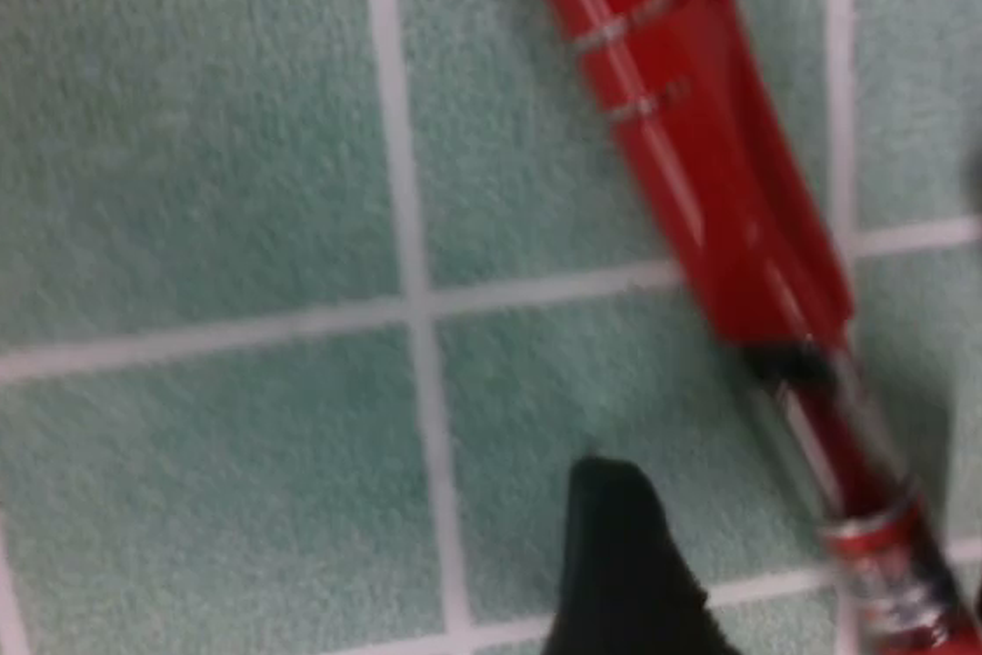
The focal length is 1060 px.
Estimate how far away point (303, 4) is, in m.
0.11
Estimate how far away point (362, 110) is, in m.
0.11
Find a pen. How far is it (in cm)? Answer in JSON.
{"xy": [708, 182], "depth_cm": 9.9}
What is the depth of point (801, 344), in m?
0.10
